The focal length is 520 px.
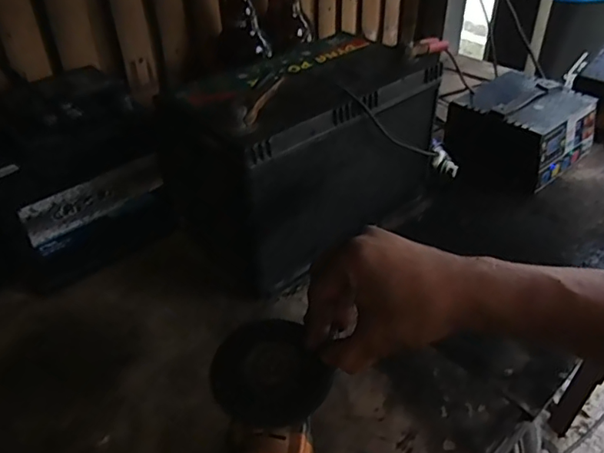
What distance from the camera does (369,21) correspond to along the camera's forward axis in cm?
104.6

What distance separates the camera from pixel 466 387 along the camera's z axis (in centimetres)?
50.4

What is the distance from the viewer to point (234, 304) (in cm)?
60.1

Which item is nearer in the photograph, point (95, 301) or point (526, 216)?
point (95, 301)

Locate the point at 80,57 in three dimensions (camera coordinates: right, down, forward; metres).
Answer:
(-0.297, -0.227, 0.696)

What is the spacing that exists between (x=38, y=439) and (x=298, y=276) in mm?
314

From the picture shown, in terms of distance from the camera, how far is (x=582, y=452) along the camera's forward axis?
1.289 m

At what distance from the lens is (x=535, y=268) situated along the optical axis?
35.3cm

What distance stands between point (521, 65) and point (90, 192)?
886 millimetres

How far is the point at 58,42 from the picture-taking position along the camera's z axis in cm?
67.4

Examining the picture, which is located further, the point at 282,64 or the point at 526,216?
the point at 526,216

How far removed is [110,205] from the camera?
0.612 metres

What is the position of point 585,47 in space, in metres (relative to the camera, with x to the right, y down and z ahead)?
(0.866, -0.547, 1.591)

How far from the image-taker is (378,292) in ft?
1.143

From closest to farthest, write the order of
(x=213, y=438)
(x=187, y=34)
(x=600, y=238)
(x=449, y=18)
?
(x=213, y=438)
(x=600, y=238)
(x=187, y=34)
(x=449, y=18)

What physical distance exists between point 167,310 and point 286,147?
0.238 metres

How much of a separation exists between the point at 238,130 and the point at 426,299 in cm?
25.6

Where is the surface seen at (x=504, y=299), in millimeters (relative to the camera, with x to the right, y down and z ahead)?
(131, 47, 335)

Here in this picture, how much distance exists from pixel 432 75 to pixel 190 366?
1.407 feet

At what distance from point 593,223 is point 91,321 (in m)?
0.649

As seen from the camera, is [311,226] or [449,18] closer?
[311,226]

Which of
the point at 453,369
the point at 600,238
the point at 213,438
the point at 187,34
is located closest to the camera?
the point at 213,438

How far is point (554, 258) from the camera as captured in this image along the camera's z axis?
67.2cm
